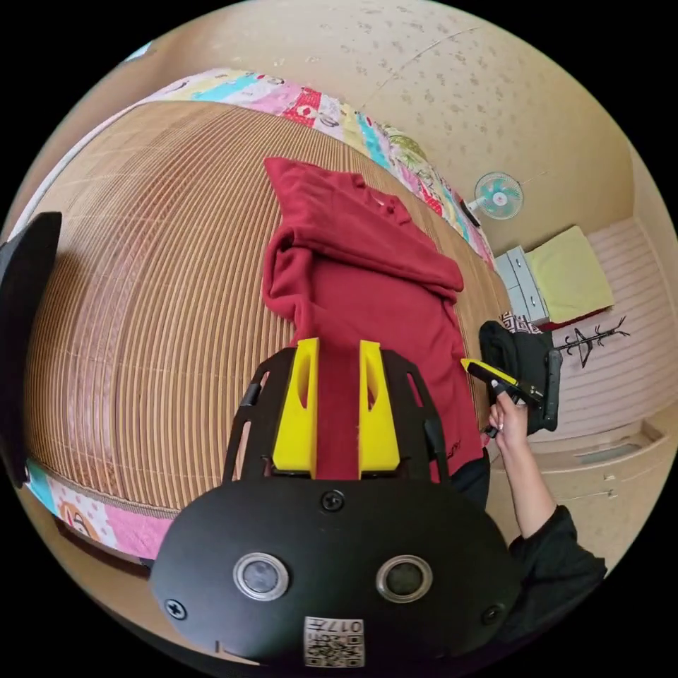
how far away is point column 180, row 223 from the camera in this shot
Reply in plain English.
I'd say 18.6 cm.
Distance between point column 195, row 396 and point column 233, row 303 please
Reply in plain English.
Around 11.3 cm.
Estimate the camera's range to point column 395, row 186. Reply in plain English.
About 55.3 cm from the camera.
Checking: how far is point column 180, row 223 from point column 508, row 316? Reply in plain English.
Approximately 84.1 cm.
